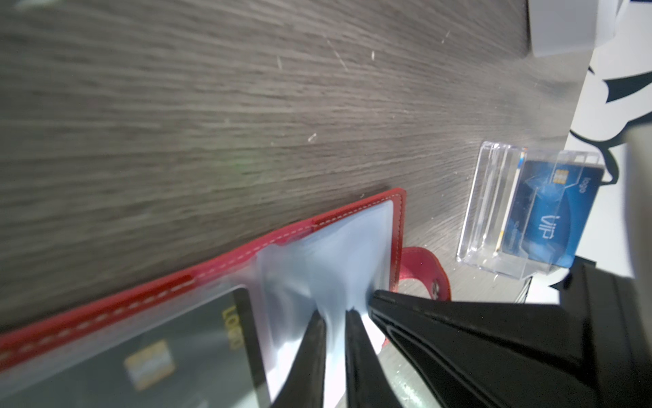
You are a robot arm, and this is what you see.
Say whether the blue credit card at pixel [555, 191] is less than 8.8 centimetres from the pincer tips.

No

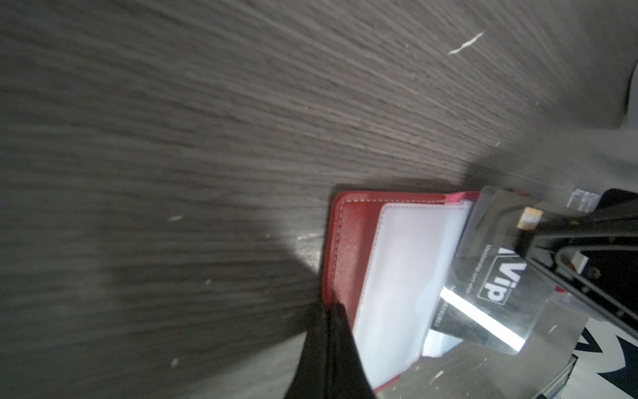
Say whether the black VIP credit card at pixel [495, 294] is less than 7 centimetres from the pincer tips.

No

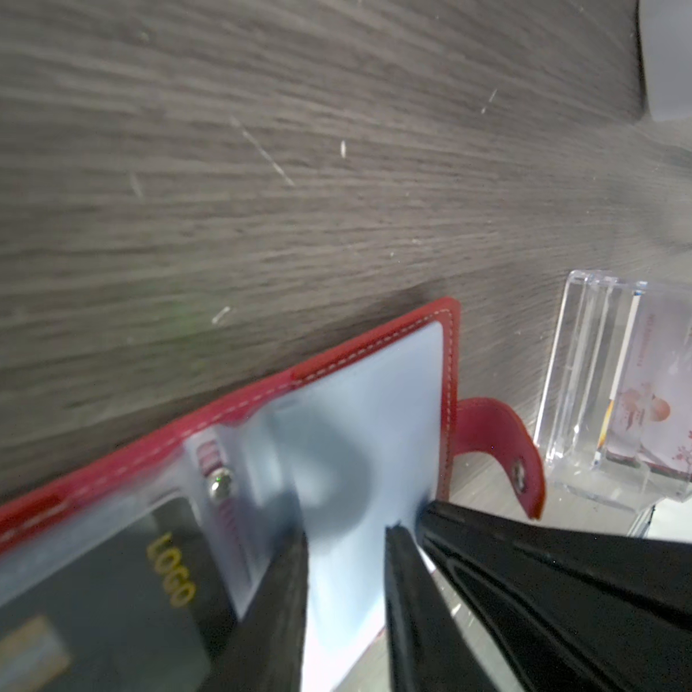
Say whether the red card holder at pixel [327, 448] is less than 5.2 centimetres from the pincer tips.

Yes

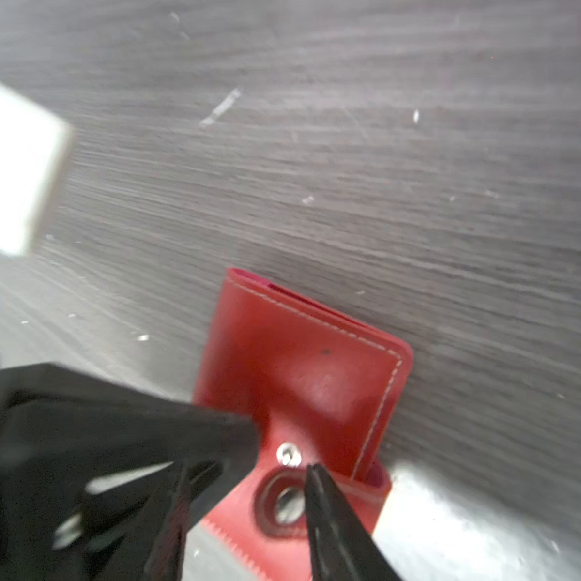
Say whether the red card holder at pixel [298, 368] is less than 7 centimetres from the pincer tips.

Yes

